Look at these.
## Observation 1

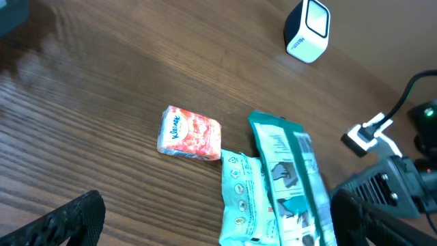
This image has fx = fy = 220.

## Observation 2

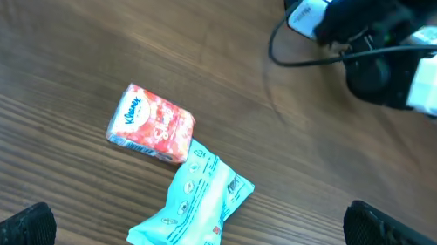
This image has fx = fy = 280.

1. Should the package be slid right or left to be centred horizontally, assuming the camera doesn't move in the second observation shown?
right
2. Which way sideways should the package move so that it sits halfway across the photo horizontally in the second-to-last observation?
left
